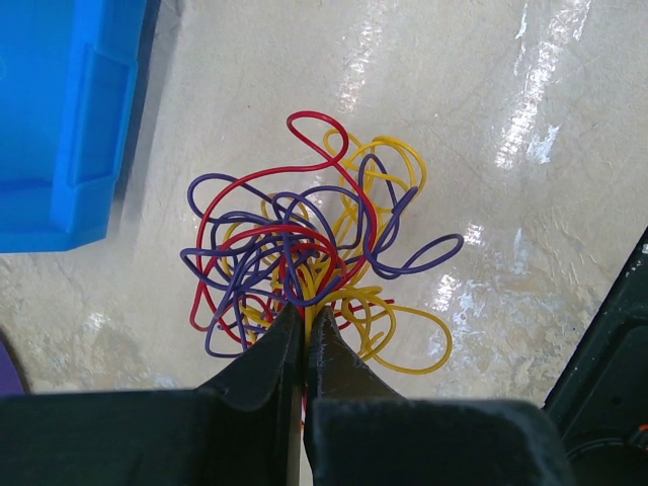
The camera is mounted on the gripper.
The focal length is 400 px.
| the spot at (x=576, y=224) distance from lens | 223 mm |
| point-to-point distance the spot at (x=576, y=224)–the spot at (x=447, y=381) | 127 mm |
| greater camera distance (the spot at (x=447, y=381), the spot at (x=613, y=228)) | the spot at (x=447, y=381) |
| dist the spot at (x=9, y=249) to the spot at (x=564, y=72) | 306 mm |
| range to the spot at (x=177, y=93) | 246 mm |
